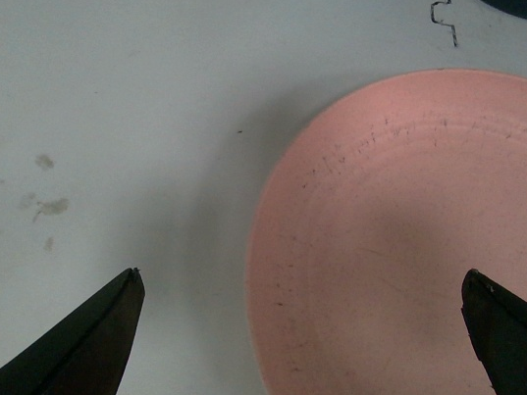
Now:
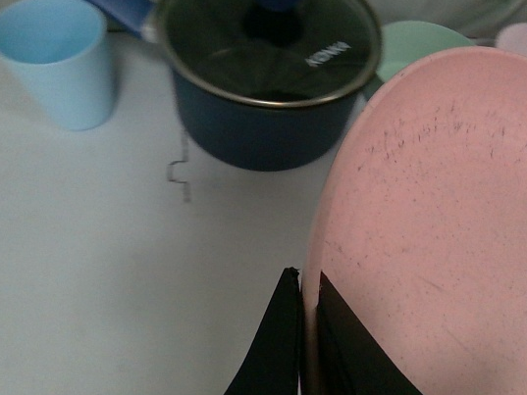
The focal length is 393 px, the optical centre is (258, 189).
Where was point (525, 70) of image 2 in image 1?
out of view
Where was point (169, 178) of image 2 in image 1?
[432, 19]
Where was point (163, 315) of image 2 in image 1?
[442, 158]
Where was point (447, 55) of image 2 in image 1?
out of view
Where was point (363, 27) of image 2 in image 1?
out of view
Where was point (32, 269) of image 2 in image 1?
[292, 93]
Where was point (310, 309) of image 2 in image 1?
on the gripper
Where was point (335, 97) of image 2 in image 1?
out of view
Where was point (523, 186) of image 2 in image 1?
out of view
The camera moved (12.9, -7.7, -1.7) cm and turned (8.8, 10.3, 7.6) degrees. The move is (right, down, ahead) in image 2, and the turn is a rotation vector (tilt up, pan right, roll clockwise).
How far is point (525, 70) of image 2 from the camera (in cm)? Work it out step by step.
In image 1: out of view, so can't triangulate
Depth by eye ≈ 15.4 cm
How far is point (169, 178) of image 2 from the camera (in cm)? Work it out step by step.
In image 1: (432, 19)
Lens distortion: small
With the camera's turn undone = (432, 19) rotated by (-8.8, -10.3, -7.6) degrees = (329, 79)
Disparity in x = 329 - 169 = 160 px
Pixels from centre = 329 - 258 = 71 px
Depth = (focal length × move right - pixels from centre × move ahead) / disparity = (393 × 12.9 - 71 × (-1.7)) / 160 = (5069.7 - (-120.7)) / 160 = 5190.4 / 160 = 32.4 cm
